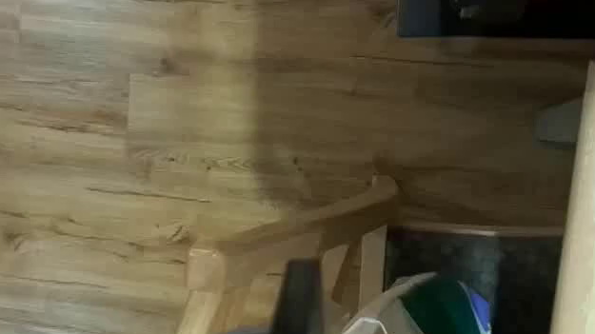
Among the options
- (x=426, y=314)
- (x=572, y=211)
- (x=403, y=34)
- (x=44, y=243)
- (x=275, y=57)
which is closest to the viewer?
(x=572, y=211)

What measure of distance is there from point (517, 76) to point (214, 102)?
1.804 feet

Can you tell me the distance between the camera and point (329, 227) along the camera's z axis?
2.704 ft

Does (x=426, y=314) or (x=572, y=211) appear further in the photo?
(x=426, y=314)

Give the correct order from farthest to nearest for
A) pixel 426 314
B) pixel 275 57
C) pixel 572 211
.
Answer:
pixel 275 57
pixel 426 314
pixel 572 211

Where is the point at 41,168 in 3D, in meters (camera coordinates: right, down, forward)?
(-0.492, 0.007, 1.437)

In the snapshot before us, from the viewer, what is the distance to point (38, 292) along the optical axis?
1456 mm

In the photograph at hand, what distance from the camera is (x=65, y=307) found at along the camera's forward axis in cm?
144.1

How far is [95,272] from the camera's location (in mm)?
1419

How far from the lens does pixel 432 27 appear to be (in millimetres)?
1098

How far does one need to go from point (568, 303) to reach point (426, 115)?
2.231 ft

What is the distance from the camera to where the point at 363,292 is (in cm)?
109.6

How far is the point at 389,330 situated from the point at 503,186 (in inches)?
25.19

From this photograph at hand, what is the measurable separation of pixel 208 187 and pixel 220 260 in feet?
2.405

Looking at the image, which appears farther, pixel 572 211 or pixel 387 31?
pixel 387 31

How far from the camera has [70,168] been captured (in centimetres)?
142.0

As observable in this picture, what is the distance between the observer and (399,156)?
1235 millimetres

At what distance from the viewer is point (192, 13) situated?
4.382 feet

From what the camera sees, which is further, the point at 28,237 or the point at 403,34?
the point at 28,237

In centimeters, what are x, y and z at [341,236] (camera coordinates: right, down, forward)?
(5.5, 8.7, 86.6)

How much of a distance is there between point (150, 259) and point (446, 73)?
0.662 m

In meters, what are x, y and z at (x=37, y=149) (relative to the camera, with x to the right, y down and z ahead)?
(-0.497, -0.030, 1.436)

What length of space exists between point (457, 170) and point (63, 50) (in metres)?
0.778
